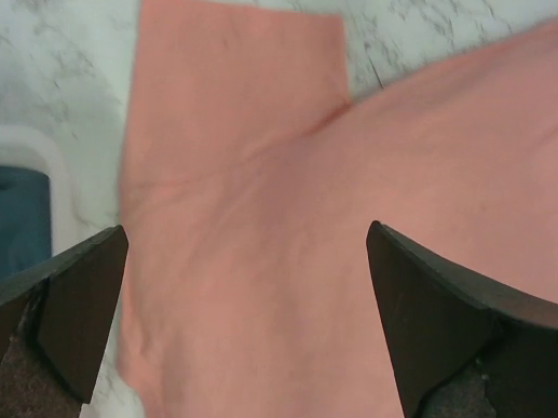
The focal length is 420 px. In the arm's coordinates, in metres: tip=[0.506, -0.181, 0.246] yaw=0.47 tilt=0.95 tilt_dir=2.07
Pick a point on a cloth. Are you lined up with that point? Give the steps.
Cloth: pixel (256, 185)
Going straight down, the gripper lands at: (255, 220)
Offset right in the image ≈ 0.002 m
Offset up in the image ≈ 0.030 m
Image right, in the arm's axes = (cos(yaw), sin(yaw)) = (cos(0.47), sin(0.47)) = (0.892, 0.453)
Image up, in the arm's axes = (-sin(yaw), cos(yaw)) = (-0.453, 0.892)
Move = offset right * image right + offset up * image up = 0.002 * (0.892, 0.453) + 0.030 * (-0.453, 0.892) = (-0.012, 0.028) m
New position = tip + move = (0.506, -0.181) + (-0.012, 0.028) = (0.494, -0.153) m
Distance to move = sqrt((-0.012)^2 + 0.028^2) = 0.030 m
Lined up (within 0.02 m)? 0.030 >= 0.02, so no
